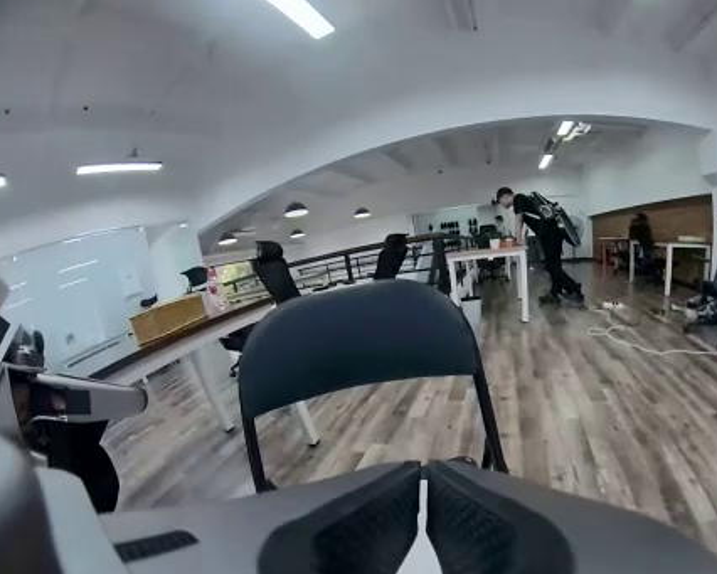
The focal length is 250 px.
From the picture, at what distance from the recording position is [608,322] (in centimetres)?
158.1

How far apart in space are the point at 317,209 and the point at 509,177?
4772 mm

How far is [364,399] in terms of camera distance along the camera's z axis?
4.798 feet

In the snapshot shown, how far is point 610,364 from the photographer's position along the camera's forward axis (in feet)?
3.392

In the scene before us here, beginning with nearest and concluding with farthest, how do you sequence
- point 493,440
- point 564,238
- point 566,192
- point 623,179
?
point 493,440
point 564,238
point 623,179
point 566,192

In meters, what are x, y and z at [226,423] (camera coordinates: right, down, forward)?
(-0.869, 0.802, 1.427)

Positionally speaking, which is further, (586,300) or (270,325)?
(586,300)

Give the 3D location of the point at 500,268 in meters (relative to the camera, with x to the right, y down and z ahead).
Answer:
(2.800, -0.461, 4.609)

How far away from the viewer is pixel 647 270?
2.376 metres

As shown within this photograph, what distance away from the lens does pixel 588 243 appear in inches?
178.51

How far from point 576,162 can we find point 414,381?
6154 mm

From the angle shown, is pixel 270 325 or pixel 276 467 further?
pixel 276 467

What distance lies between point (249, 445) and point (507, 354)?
1724 mm

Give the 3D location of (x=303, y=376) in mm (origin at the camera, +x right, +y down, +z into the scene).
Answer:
(-98, 149, 426)

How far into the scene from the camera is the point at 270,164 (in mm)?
3771

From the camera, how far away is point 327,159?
10.795 ft

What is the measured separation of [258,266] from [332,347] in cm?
174.5

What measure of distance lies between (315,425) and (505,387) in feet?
3.631

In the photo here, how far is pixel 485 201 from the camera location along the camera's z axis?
516.0 cm

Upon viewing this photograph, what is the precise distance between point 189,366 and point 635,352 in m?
4.745

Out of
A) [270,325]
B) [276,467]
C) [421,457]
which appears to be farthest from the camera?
[276,467]

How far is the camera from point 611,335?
1.351m

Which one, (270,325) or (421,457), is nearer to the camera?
(270,325)
